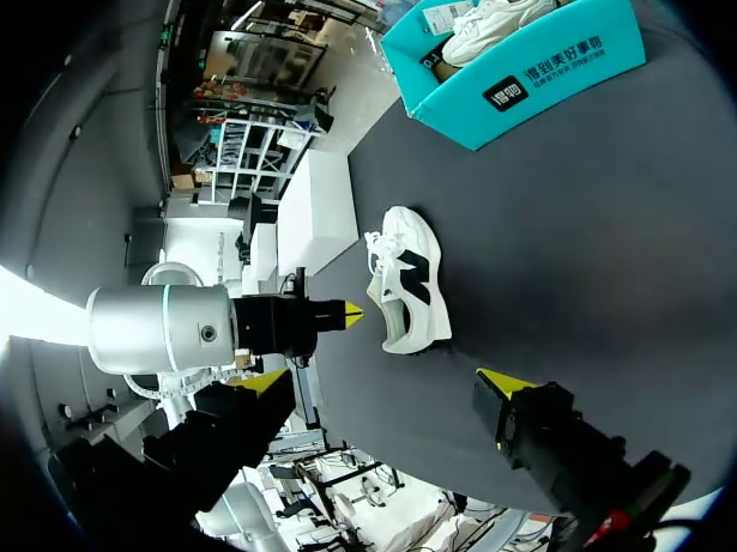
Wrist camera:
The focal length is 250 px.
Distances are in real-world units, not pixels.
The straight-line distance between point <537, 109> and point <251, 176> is 5026mm.
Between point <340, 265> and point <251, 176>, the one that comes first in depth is point <340, 265>.
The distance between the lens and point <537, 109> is 255mm.
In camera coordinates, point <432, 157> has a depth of 469mm.
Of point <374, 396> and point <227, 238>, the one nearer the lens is point <374, 396>.
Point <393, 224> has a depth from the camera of 484mm.
